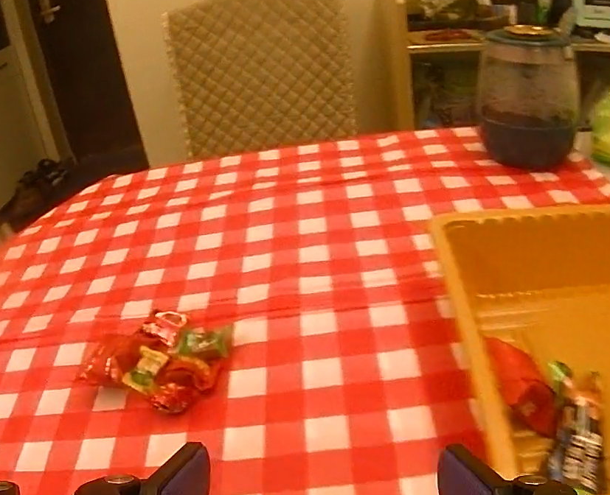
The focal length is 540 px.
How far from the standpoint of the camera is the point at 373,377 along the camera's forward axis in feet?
1.25

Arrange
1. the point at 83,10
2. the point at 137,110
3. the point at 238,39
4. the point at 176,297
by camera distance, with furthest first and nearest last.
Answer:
the point at 83,10
the point at 137,110
the point at 238,39
the point at 176,297

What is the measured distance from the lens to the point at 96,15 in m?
2.87

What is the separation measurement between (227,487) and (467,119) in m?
1.37

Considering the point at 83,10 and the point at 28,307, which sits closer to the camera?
the point at 28,307

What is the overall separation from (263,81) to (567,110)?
84.8cm

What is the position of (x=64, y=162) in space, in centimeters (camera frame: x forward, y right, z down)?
(316.3, -147.6, -55.8)

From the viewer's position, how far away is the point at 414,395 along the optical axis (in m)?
0.36

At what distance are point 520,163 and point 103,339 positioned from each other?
0.50m

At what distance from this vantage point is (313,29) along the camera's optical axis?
1245 mm

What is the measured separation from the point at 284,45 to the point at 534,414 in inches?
44.71

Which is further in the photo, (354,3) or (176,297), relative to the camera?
(354,3)

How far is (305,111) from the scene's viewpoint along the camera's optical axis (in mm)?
1326

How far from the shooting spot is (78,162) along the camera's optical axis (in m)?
3.27

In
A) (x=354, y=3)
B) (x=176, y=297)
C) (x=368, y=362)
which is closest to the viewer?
(x=368, y=362)

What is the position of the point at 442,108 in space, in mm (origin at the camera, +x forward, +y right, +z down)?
(1454, 372, -388)

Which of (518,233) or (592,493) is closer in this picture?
(592,493)

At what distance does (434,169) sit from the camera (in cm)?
65.2

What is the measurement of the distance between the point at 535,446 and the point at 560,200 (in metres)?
0.33

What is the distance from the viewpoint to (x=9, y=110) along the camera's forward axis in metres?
2.78

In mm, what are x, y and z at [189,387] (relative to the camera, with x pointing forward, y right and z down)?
(386, -84, 100)

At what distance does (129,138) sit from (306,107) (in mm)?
2237

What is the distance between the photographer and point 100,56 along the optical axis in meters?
2.99
